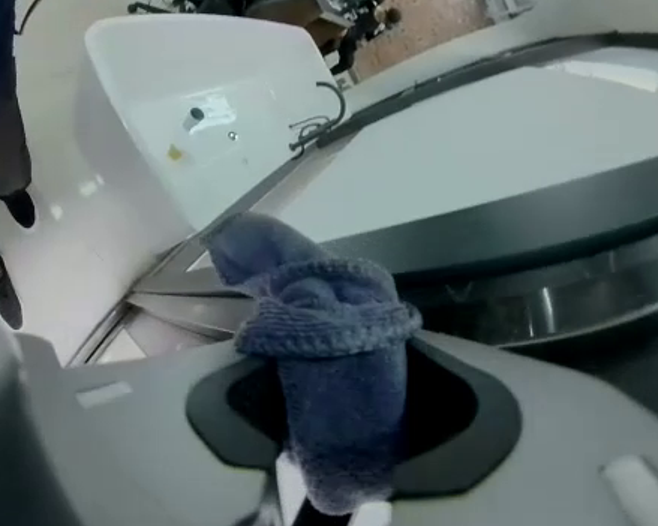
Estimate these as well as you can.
The direct distance between pixel (224,263) and the cloth at (318,358) works out to 6.5 centimetres.
In the depth comparison of the cloth at (318,358) and pixel (516,271), the closer one is the cloth at (318,358).
The real-world distance between pixel (245,342) and pixel (513,304) is approximately 13.2 centimetres.
The photo places pixel (224,263) at a depth of 10.9 centimetres.
Relative to the camera, pixel (513,304) sits at a depth of 10.1 centimetres.
